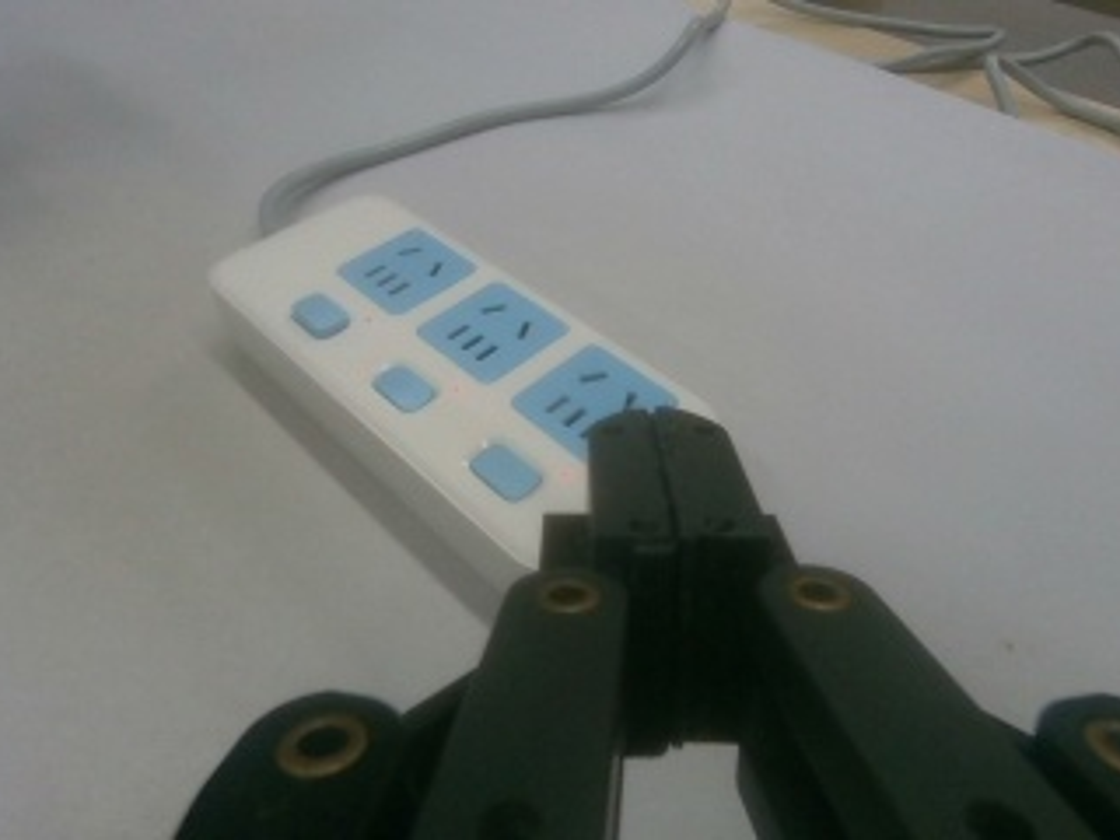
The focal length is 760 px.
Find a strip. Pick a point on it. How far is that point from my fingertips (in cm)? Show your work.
Where the fingertips would meet: at (643, 464), depth ≈ 11.2 cm
Strip: at (446, 372), depth ≈ 21.6 cm
Ahead = object depth − fingertip depth = 21.6 − 11.2 = 10.4 cm
Right of the fingertips ≈ -4.8 cm
Down from the fingertips ≈ -2.0 cm
Distance = √(ahead² + right² + down²) = √(10.4² + (-4.8)² + (-2.0)²) = 11.6 cm
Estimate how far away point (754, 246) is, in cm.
30.5
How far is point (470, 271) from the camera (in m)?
0.25
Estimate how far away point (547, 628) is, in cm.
6.7
